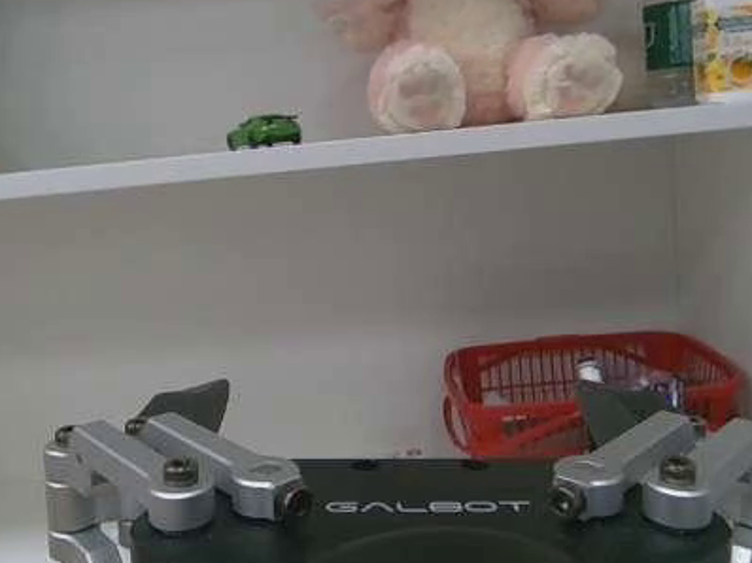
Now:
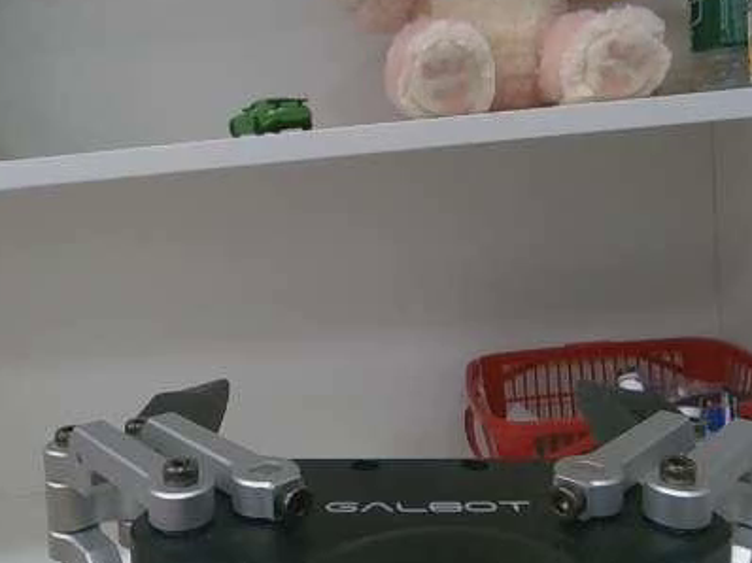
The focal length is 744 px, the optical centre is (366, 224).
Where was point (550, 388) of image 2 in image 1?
[523, 377]
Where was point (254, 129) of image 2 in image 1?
[249, 143]
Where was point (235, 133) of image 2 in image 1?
[232, 146]
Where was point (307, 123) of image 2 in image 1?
[296, 138]
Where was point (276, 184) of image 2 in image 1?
[270, 190]
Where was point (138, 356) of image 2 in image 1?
[141, 350]
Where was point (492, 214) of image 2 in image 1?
[469, 218]
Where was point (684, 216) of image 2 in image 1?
[646, 219]
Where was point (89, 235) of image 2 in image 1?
[96, 237]
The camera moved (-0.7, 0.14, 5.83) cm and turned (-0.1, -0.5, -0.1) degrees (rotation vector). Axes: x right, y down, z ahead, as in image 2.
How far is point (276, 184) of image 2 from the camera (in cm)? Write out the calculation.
Match in image 1: (270, 190)
Lens distortion: small
Corrected for the turn = (270, 190) rotated by (0.1, 0.5, 0.1) degrees = (277, 189)
Disparity in y = 189 - 184 = 5 px, too small to triangulate
Depth by eye ≈ 71.9 cm
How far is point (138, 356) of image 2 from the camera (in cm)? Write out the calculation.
Match in image 1: (141, 350)
Lens distortion: small
Corrected for the turn = (141, 350) rotated by (0.1, 0.5, 0.1) degrees = (148, 348)
Disparity in x = 148 - 138 = 10 px
Pixels from centre = 148 - 366 = -218 px
Depth = (focal length × move right - pixels from centre × move ahead) / disparity = (744 × (-0.7) - (-218) × 5.83) / 10 = (-520.8 - (-1270.94)) / 10 = 750.14 / 10 = 75.0 cm
